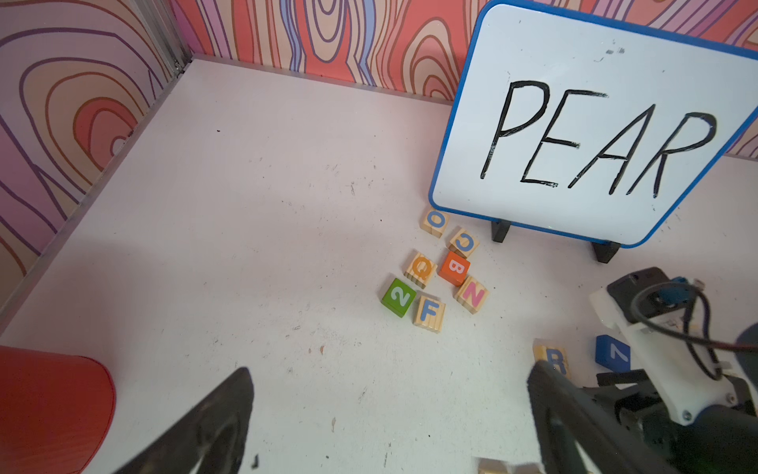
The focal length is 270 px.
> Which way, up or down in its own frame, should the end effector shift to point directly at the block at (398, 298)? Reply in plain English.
In gripper coordinates, pointing straight at the block at (398, 298) requires the gripper to move down.
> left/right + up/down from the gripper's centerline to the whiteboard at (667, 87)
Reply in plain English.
The move is 28.7 cm to the right and 9.0 cm up.
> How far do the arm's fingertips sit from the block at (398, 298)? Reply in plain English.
It's 20.7 cm.
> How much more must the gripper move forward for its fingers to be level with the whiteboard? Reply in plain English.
It's 23.5 cm.
